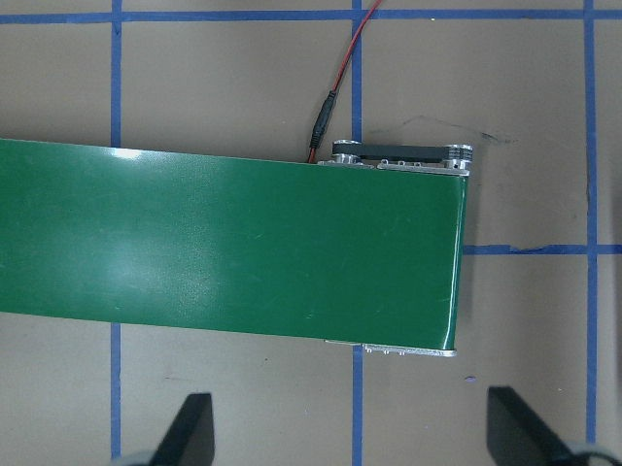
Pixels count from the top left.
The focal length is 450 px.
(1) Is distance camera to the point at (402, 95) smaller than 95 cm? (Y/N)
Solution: Y.
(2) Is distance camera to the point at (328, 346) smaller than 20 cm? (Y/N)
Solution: N.
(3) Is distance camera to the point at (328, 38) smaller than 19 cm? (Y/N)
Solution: N.
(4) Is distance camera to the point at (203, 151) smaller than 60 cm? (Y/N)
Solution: Y.
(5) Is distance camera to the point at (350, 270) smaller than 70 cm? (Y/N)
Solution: Y.
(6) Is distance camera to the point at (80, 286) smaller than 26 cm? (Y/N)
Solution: N.
